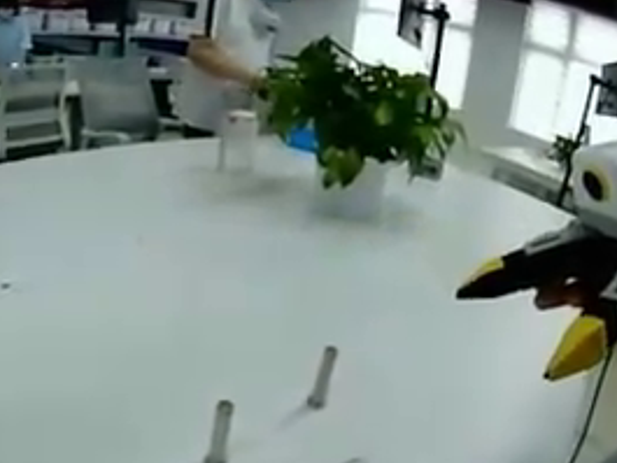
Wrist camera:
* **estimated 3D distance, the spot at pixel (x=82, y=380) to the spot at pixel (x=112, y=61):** 241 cm
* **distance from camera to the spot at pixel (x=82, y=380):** 37 cm
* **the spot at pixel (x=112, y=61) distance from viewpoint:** 239 cm
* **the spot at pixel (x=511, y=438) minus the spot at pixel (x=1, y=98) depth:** -204 cm
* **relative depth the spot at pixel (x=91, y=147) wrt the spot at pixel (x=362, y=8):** -390 cm
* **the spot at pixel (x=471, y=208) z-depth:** 132 cm
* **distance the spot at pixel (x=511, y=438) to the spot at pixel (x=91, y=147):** 205 cm
